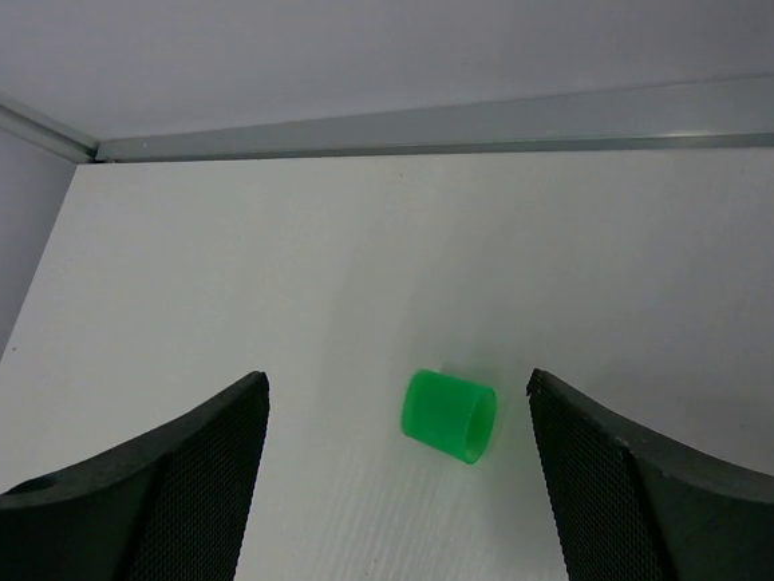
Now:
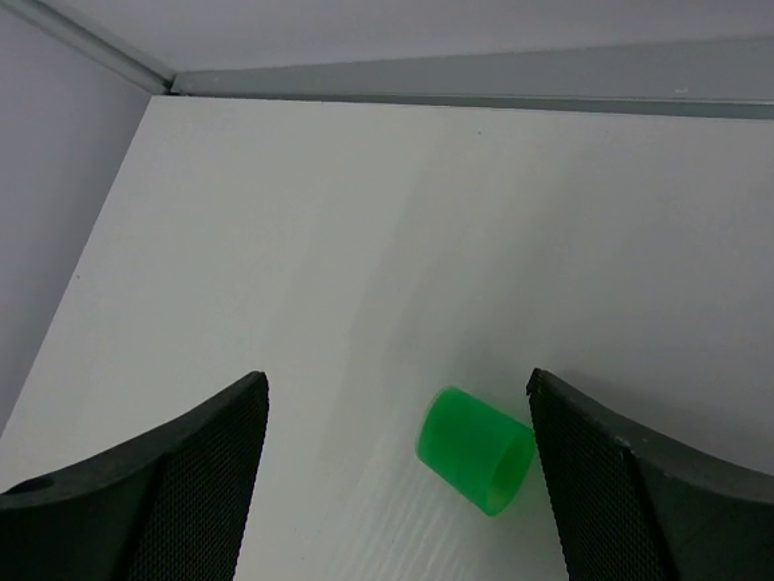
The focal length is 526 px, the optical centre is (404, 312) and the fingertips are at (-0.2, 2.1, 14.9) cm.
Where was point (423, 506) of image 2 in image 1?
[406, 474]
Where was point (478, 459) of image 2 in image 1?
[453, 423]
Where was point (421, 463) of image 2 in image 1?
[403, 436]
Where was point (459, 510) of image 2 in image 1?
[441, 467]
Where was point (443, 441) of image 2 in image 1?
[422, 414]
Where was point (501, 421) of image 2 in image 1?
[468, 388]
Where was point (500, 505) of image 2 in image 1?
[476, 454]
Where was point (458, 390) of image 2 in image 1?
[429, 371]
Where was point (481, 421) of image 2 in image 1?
[450, 387]
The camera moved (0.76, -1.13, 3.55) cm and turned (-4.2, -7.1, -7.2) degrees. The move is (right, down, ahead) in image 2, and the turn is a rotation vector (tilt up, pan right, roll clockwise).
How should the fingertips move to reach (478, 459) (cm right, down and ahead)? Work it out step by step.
In image 1: (453, 423)
Lens distortion: small
Corrected for the turn = (453, 423) rotated by (4.2, 7.1, 7.2) degrees = (507, 394)
Parallax in y = 394 - 459 = -65 px
Pixels from centre = 394 - 312 = 82 px
Depth = (focal length * move down - pixels from centre * move ahead) / parallax = (526 * (-1.13) - 82 * 3.55) / (-65) = (-594.38 - 291.1) / (-65) = -885.48 / (-65) = 13.6 cm
Right of the camera = (x - centre x) * depth / focal length = (478 - 404) * 13.6 / 526 = 1.9 cm
Down from the camera = (y - centre y) * depth / focal length = (459 - 312) * 13.6 / 526 = 3.8 cm
Offset = (right, down, depth) - fingertips = (1.9, 3.8, 13.6) - (-0.2, 2.1, 14.9) = (2.1, 1.7, -1.3) cm
Is that point where the fingertips would close? maybe
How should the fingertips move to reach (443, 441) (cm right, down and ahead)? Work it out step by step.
In image 1: (422, 414)
Lens distortion: small
Corrected for the turn = (422, 414) rotated by (4.2, 7.1, 7.2) degrees = (477, 381)
Parallax in y = 381 - 441 = -60 px
Pixels from centre = 381 - 312 = 69 px
Depth = (focal length * move down - pixels from centre * move ahead) / parallax = (526 * (-1.13) - 69 * 3.55) / (-60) = (-594.38 - 244.95) / (-60) = -839.33 / (-60) = 14.0 cm
Right of the camera = (x - centre x) * depth / focal length = (443 - 404) * 14.0 / 526 = 1.0 cm
Down from the camera = (y - centre y) * depth / focal length = (441 - 312) * 14.0 / 526 = 3.4 cm
Offset = (right, down, depth) - fingertips = (1.0, 3.4, 14.0) - (-0.2, 2.1, 14.9) = (1.2, 1.3, -0.9) cm
Is that point where the fingertips would close? yes
